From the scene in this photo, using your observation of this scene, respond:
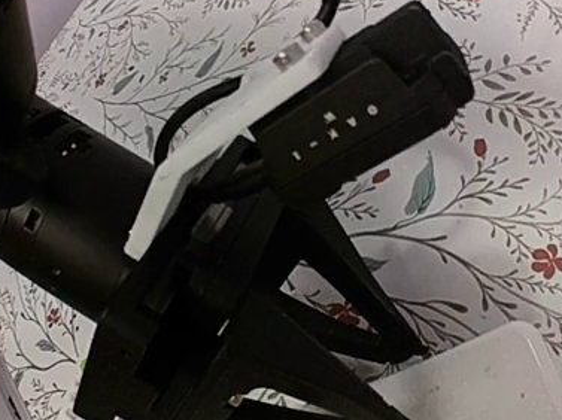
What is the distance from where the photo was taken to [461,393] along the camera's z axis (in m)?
0.160

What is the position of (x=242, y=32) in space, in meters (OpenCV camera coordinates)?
(-0.029, -0.132, 0.361)

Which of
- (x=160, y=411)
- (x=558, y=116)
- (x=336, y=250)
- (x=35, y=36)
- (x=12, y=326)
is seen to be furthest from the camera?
(x=35, y=36)

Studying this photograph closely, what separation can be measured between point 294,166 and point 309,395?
0.213 ft

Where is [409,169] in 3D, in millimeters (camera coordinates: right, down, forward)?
(60, -19, 232)

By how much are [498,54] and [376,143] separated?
164 mm

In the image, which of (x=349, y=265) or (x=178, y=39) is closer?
(x=349, y=265)

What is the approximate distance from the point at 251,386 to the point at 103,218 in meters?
0.064

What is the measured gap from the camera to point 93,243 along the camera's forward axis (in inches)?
5.57

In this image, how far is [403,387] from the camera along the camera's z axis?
172 millimetres

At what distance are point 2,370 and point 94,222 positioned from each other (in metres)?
0.303

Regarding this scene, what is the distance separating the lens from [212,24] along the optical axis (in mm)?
391

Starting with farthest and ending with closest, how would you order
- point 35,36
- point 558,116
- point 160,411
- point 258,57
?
point 35,36 > point 258,57 > point 558,116 > point 160,411

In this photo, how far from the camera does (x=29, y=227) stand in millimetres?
142

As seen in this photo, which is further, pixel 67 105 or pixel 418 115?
pixel 67 105

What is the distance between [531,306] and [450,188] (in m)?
0.065

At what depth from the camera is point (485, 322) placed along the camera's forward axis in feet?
0.599

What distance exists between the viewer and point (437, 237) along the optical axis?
210 mm

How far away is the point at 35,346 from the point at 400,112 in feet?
1.124

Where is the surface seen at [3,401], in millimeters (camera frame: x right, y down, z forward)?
(-216, 151, 339)

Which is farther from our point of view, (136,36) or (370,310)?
(136,36)

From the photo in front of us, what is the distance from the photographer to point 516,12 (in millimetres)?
232

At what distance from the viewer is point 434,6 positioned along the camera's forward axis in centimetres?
26.5
